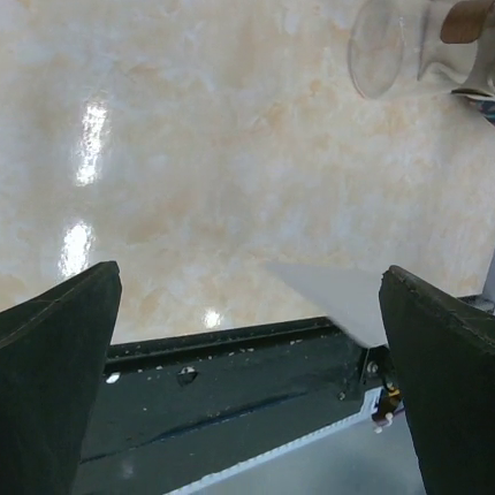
Q: In image terms, is the carafe at x=389, y=46 left of the end effector? Return a boolean.
A: false
Q: How far must the jaws travel forward to reach the level of the carafe at x=389, y=46 in centimeters?
A: 31.1 centimeters
